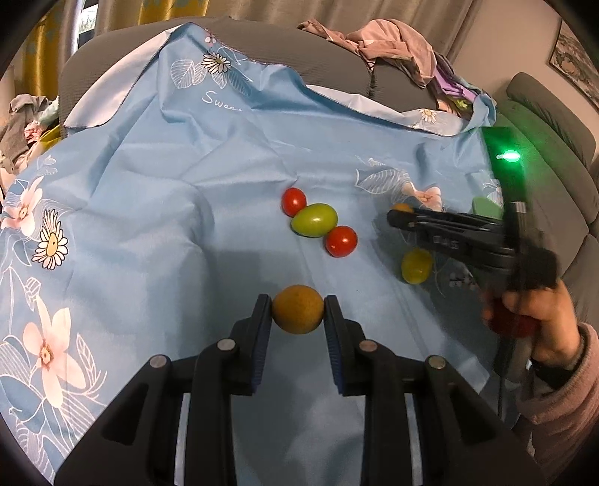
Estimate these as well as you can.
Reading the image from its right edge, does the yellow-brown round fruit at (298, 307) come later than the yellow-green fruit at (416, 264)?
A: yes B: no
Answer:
A
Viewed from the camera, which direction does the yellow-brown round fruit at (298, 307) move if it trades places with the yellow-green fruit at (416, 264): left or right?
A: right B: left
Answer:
A
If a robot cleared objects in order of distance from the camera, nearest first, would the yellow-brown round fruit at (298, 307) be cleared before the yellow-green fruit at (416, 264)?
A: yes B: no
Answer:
A
